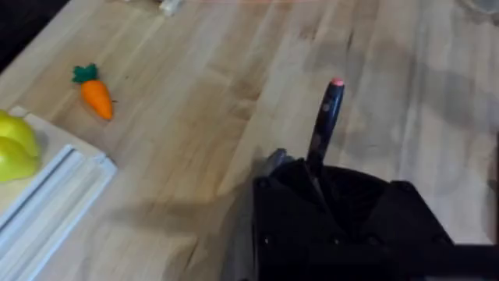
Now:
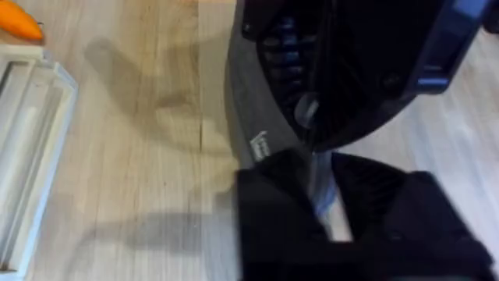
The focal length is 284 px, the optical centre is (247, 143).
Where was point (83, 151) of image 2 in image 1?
[98, 230]
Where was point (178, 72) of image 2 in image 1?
[201, 186]
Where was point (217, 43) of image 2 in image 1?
[245, 170]
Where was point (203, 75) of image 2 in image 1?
[221, 197]
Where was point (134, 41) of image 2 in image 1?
[178, 144]
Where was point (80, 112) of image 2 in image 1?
[110, 194]
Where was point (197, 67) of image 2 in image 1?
[219, 187]
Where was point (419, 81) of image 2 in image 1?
on the gripper
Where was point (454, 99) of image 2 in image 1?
out of view
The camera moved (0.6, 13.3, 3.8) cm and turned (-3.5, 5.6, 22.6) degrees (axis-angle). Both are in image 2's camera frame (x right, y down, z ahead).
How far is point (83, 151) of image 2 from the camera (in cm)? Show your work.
In image 1: (98, 230)
Lens distortion: small
Without the rotation = (98, 230) rotated by (3.5, -5.6, -22.6) degrees = (109, 273)
Shift in y = 273 - 151 = 122 px
Pixels from centre = 273 - 143 = 130 px
Depth = (focal length * move down - pixels from centre * move ahead) / shift = (284 * 13.3 - 130 * 3.8) / 122 = (3777.2 - 494) / 122 = 3283.2 / 122 = 26.9 cm
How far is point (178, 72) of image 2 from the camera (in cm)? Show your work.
In image 1: (201, 186)
Lens distortion: small
Without the rotation = (201, 186) rotated by (3.5, -5.6, -22.6) degrees = (190, 189)
Shift in y = 189 - 72 = 117 px
Pixels from centre = 189 - 143 = 46 px
Depth = (focal length * move down - pixels from centre * move ahead) / shift = (284 * 13.3 - 46 * 3.8) / 117 = (3777.2 - 174.8) / 117 = 3602.4 / 117 = 30.8 cm
